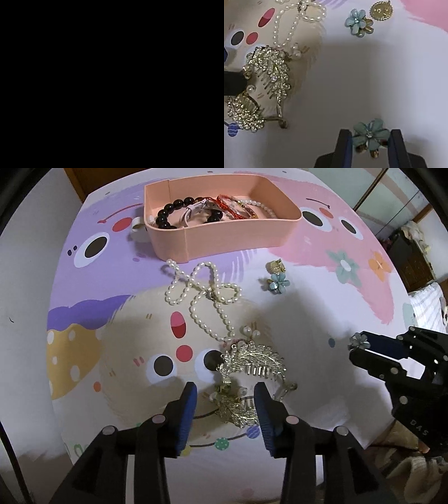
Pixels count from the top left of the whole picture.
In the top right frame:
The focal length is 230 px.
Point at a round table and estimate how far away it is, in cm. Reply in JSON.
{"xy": [443, 80], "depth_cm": 16.6}
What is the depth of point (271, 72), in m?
0.188
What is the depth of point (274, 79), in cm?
18.5
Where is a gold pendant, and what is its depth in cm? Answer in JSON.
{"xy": [381, 10], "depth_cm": 19.7}
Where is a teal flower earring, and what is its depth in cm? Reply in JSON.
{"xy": [370, 133], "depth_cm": 12.4}
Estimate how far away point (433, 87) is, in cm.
16.5
